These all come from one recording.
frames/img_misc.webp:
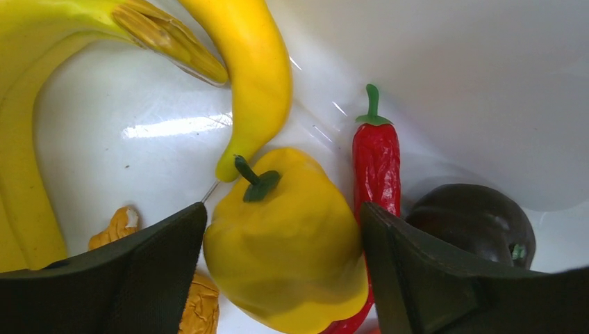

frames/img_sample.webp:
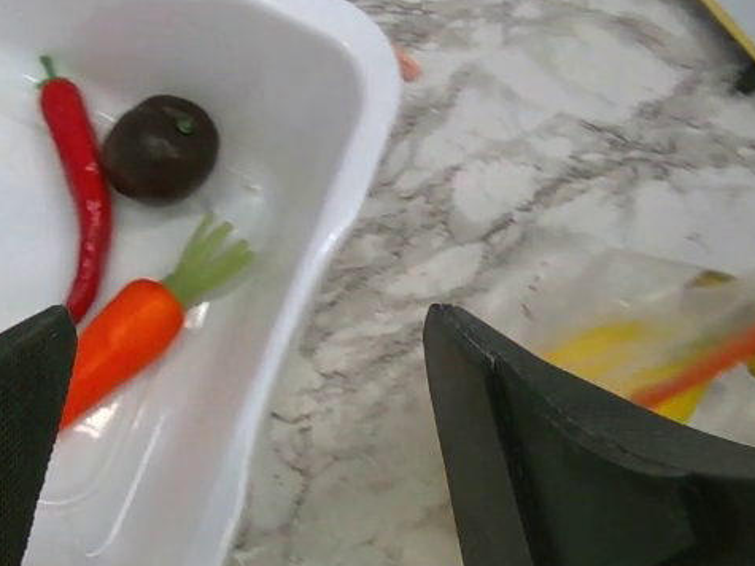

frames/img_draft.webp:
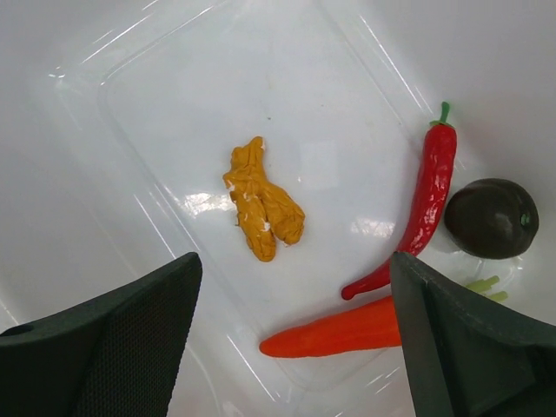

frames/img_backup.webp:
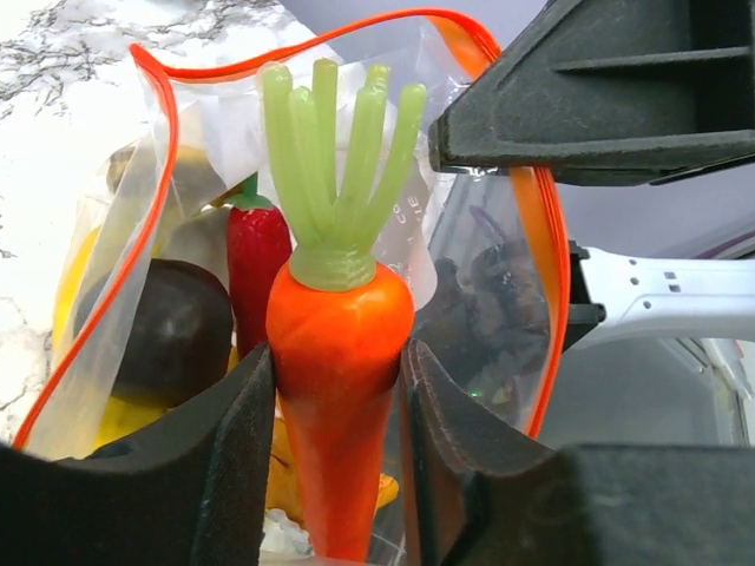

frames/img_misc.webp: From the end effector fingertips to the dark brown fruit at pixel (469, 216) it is 9.1 cm.
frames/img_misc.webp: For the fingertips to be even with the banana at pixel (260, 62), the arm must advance 4.4 cm.
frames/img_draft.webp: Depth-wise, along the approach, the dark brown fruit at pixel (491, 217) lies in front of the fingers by 8.6 cm.
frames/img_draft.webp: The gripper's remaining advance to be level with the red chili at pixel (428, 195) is 11.6 cm.
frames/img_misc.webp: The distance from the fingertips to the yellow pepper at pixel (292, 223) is 3.8 cm.
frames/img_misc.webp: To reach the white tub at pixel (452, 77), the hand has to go right.
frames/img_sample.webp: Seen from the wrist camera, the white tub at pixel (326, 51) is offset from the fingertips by 2.9 cm to the right.
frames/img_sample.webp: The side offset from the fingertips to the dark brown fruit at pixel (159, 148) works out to 5.7 cm to the left.
